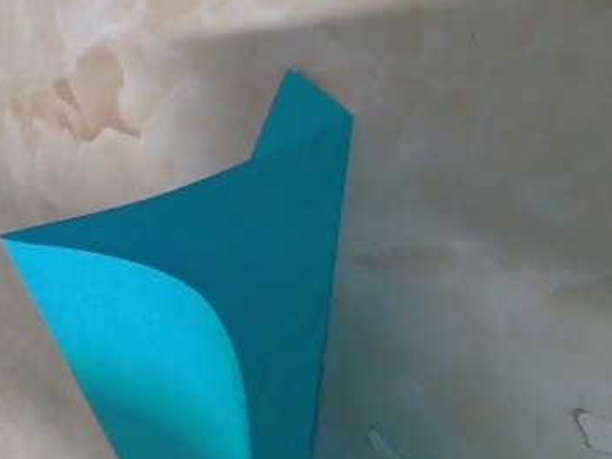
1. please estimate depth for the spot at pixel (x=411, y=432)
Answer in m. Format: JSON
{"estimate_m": 0.150}
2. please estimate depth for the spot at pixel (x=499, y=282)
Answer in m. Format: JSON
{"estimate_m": 0.127}
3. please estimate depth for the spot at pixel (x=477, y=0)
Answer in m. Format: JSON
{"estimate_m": 0.117}
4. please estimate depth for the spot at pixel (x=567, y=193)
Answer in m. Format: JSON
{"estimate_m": 0.115}
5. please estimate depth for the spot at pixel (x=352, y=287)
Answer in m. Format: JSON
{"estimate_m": 0.152}
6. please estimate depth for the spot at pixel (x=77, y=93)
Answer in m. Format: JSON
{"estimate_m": 0.207}
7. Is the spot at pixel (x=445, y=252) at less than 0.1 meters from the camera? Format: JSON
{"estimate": false}
